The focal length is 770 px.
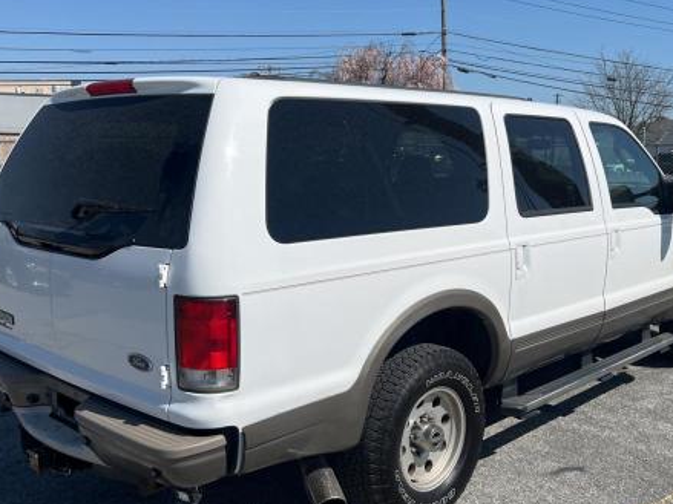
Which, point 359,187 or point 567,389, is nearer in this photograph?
point 359,187

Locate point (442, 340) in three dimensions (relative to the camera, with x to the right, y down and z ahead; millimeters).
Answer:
(554, 465, 3982)

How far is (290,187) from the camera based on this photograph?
3062 mm

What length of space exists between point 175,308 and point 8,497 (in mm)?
1940

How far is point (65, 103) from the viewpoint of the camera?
3820 millimetres

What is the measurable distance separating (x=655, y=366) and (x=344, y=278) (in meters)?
4.09

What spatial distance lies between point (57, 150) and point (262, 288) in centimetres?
145

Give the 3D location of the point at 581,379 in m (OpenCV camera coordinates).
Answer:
(1.48, 0.77, 4.53)

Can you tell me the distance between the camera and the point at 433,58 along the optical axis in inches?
1552

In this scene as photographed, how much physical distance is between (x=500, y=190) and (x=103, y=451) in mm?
2271

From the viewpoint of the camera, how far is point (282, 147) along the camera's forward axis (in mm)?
3088

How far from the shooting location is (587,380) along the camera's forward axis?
4544 mm

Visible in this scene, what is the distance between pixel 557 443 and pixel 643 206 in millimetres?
1734

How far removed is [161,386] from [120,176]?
0.88 metres

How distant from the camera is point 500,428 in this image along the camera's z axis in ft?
15.9

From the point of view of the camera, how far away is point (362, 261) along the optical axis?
323 cm

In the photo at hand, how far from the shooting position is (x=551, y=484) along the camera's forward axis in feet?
13.2

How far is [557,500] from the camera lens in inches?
152

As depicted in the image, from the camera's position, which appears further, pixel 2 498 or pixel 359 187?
pixel 2 498

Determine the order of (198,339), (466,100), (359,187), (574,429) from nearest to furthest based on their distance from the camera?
(198,339) → (359,187) → (466,100) → (574,429)

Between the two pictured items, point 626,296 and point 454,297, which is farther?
point 626,296

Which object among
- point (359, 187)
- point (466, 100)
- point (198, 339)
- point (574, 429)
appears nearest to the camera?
point (198, 339)

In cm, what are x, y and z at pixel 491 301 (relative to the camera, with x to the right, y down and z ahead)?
(79, 25, 385)
